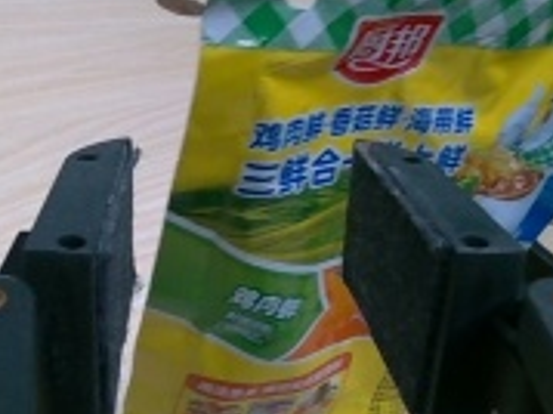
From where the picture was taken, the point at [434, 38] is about 5.4 in away.
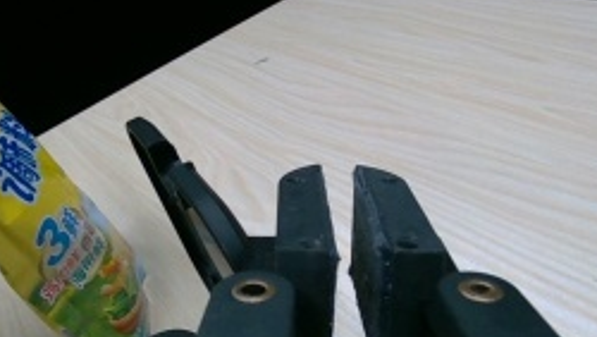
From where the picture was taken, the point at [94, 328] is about 9.6 in away.
